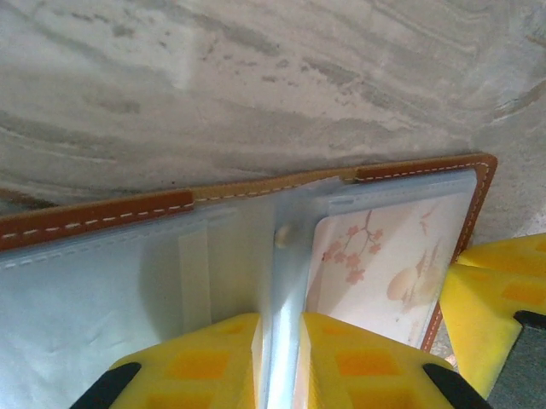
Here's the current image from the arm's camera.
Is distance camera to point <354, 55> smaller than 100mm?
yes
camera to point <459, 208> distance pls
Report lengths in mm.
~102mm
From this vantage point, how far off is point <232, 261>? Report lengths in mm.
~78mm
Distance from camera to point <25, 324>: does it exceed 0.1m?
no
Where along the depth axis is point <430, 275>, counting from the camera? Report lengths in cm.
~11.0cm
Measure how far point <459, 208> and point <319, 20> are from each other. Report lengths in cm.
~7.0cm
